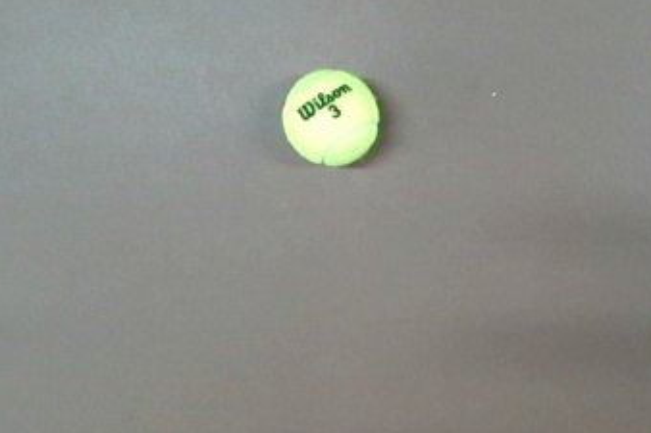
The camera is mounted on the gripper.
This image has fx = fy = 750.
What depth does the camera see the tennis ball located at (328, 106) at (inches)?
20.1
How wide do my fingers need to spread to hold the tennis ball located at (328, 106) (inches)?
2.6
